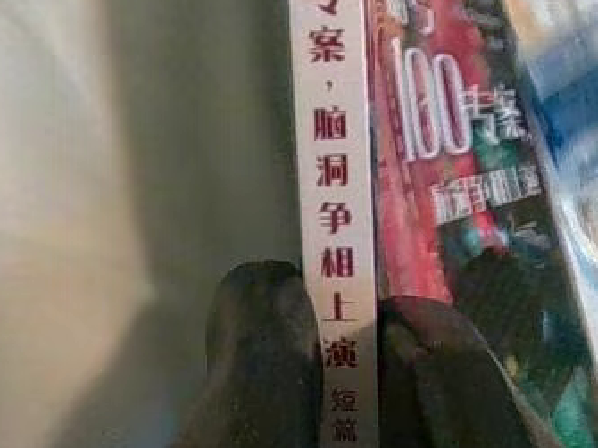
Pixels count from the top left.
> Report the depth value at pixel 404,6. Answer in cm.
15.7 centimeters
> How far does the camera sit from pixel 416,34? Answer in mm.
158 millimeters
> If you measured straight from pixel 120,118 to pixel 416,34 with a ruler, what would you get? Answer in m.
0.070 meters
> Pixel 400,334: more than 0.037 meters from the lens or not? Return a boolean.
true
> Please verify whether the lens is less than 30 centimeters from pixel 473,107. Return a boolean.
true
